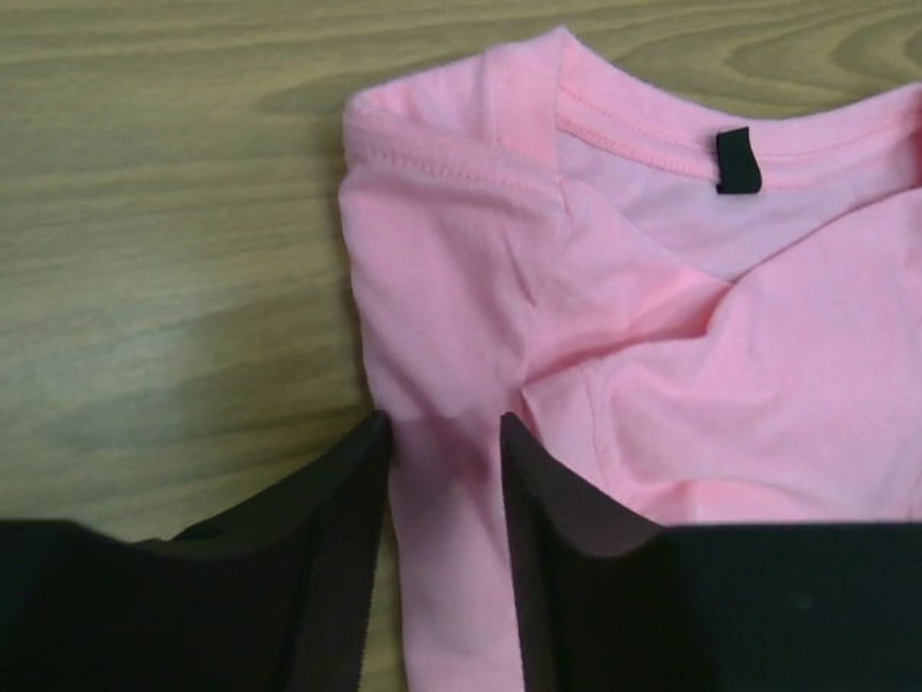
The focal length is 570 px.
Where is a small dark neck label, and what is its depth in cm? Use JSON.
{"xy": [741, 176], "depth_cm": 17.7}
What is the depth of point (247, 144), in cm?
13.7
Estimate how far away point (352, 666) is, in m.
0.103
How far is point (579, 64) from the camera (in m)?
0.159
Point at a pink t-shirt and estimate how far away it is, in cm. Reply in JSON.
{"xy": [709, 349], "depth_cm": 17.5}
